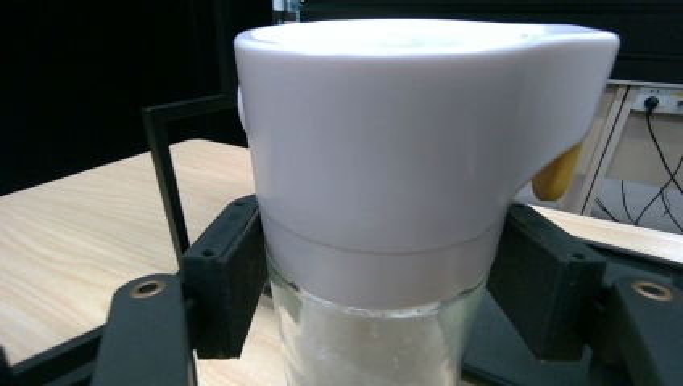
Check whether the distance from the camera to pixel (624, 111) is below 100 in.
1: Yes 2: No
1

Check whether the distance from the camera to pixel (86, 105) is below 60 in.
1: Yes 2: No
1

Check whether the distance from the camera to the lid located at (403, 145) is below 1 in.
1: Yes 2: No
2

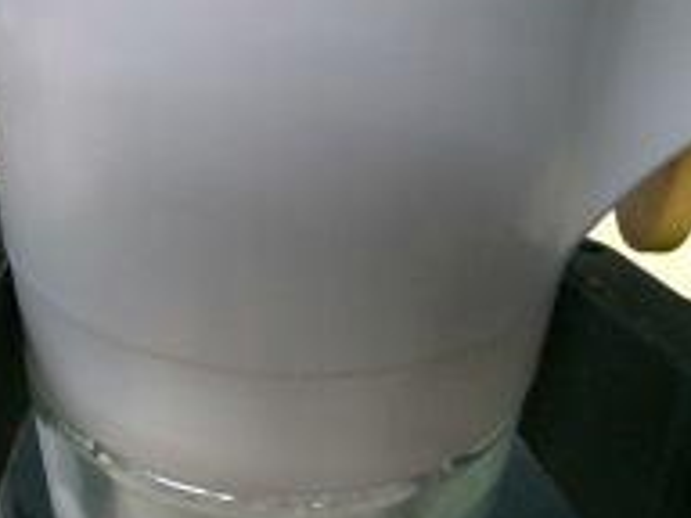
Check whether the distance from the camera to the white-lidded jar located at (278, 235) is below 2.6 in.
1: No 2: Yes
2

Check whether the distance from the camera to pixel (235, 145) is below 3 in.
1: Yes 2: No
1

Check whether the distance from the camera to pixel (469, 408) is below 6 in.
1: Yes 2: No
1

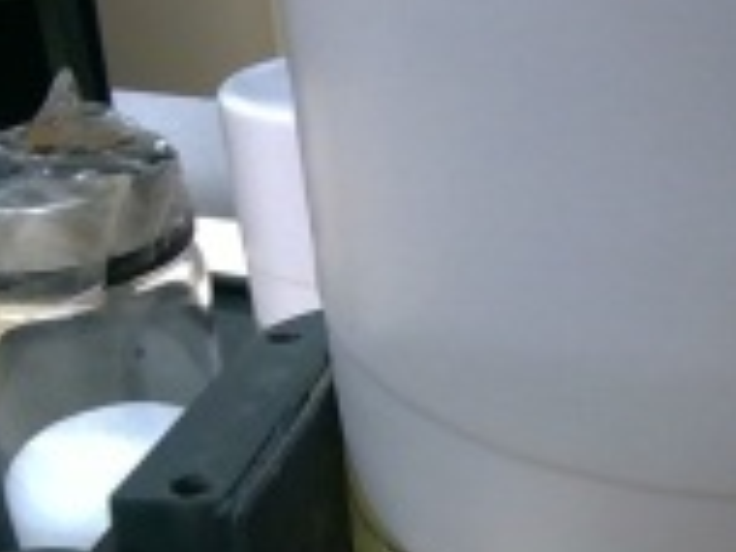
Check whether the distance from the camera to pixel (152, 31) is below 200 in.
1: No 2: Yes
2

Check whether the distance from the camera to pixel (167, 50) is below 200 in.
1: No 2: Yes
2

Check whether the distance from the camera to pixel (167, 360) is below 30 in.
1: No 2: Yes
2

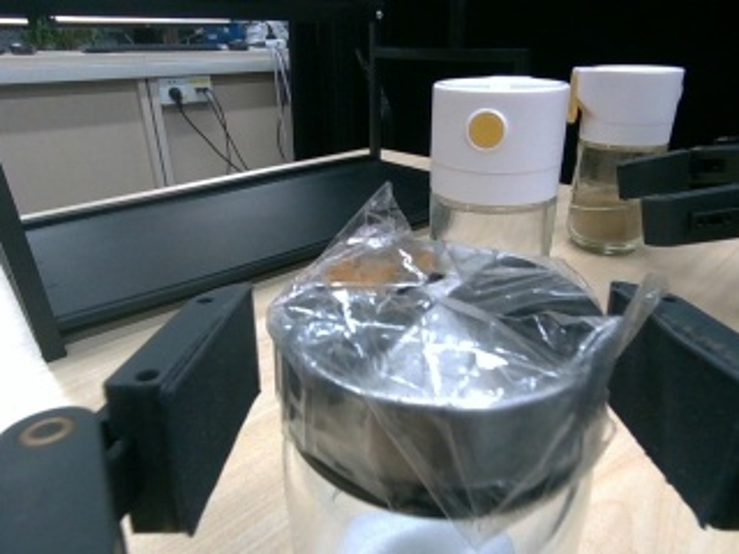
Check whether the distance from the camera to the white-capped jar located at (497, 144) is below 10 in.
1: Yes 2: No
1

Check whether the distance from the camera to pixel (578, 100) is below 6.6 in.
1: Yes 2: No
2

Check whether the distance from the camera to pixel (40, 77) is below 120 in.
1: No 2: Yes
2

